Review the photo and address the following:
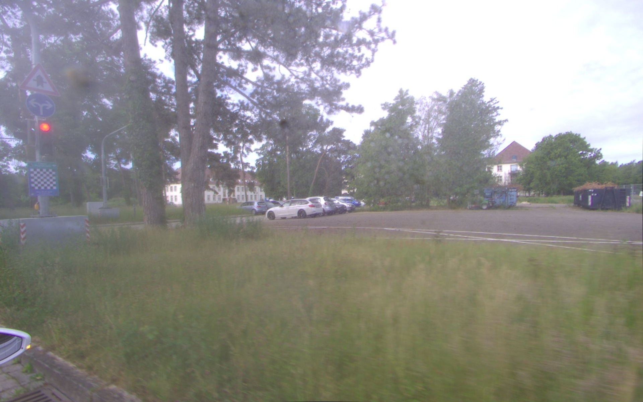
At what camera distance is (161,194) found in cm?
1142

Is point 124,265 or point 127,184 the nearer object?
point 124,265

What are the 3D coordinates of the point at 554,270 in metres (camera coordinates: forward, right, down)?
(4.26, 3.01, 0.79)

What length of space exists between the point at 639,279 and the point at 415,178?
79.1ft

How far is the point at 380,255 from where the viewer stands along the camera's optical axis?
594 cm

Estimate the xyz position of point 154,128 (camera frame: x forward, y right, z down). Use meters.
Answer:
(11.53, -5.88, -2.66)

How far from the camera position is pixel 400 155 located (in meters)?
32.6

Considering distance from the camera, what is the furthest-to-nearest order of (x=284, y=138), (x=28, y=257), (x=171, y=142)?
(x=171, y=142), (x=284, y=138), (x=28, y=257)

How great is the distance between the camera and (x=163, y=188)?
11509mm

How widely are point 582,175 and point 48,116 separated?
312 feet

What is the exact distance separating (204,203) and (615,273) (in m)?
11.0

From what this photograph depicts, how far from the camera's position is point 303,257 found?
6347mm

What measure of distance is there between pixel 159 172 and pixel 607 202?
96.4 ft

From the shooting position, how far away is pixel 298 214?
24.1m

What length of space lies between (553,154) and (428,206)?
50.1 m

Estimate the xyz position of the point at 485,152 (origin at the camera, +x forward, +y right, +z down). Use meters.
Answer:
(29.23, 14.56, -4.62)

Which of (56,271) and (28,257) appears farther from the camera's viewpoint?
(28,257)

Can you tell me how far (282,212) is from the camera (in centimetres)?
2486

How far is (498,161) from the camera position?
26.3 metres

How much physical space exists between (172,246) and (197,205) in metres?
3.83

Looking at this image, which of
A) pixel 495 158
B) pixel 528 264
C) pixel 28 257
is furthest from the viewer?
pixel 495 158

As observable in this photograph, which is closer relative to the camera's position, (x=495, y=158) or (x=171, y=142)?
(x=495, y=158)

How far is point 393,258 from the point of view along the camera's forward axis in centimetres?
584
